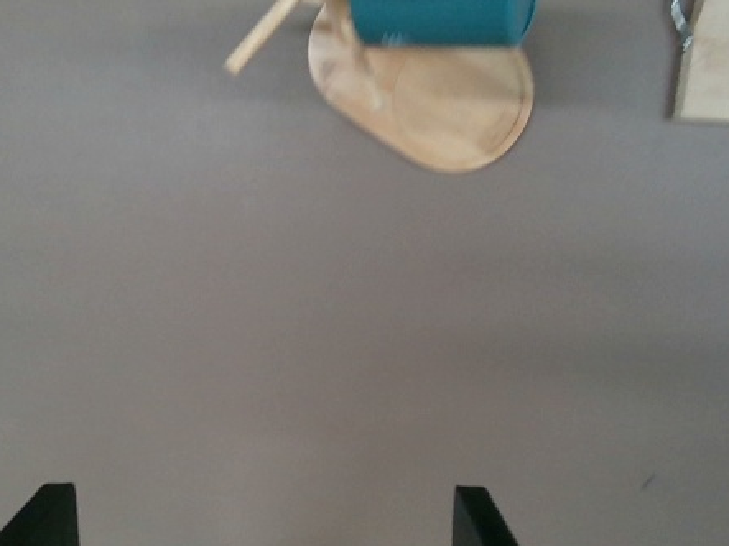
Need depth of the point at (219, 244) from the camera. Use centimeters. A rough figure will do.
64
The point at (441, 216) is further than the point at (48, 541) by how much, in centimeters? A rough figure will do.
50
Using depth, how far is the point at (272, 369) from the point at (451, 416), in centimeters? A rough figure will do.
19
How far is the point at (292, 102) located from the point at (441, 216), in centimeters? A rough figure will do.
18
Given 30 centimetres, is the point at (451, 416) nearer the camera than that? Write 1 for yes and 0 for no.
0
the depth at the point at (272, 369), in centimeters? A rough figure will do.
66
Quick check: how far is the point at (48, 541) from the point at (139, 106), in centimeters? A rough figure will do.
56
